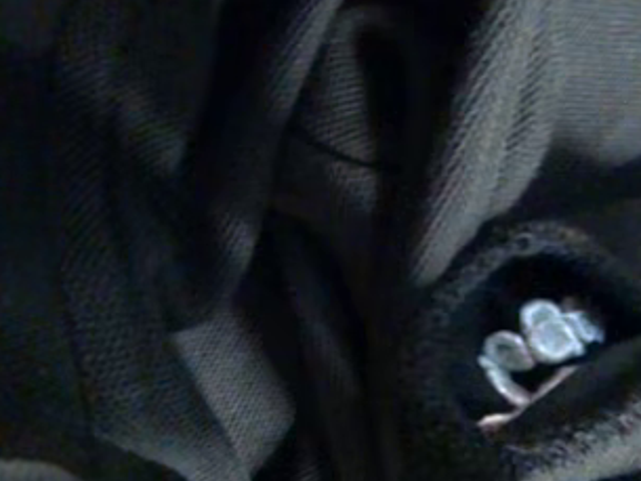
1. In three-dimensional space, how far apart are the spot at 501,175 and the spot at 169,272? (in centimeters) Leave out the unit.
5.4
2. What is the distance between the camera and the spot at 433,276? (in centimeters) Leave out the unit.
10.5
3. I want to know how far the spot at 536,360 is from the camera. (in centimeters) Leave out the unit.
11.2
4. Estimate the camera's range to the spot at 343,286. (in centimeters) Leave out the unit.
10.9
5. Between the spot at 536,360 and the spot at 433,276, what's the distance? (in centimeters) Leave out the unit.
2.4
6. What's the depth to the spot at 549,381? (in centimeters) Leave out the unit.
11.0
7. Tell me how far into the scene the spot at 74,446 sits, measured from the camera. (in centimeters) Leave out the unit.
9.2
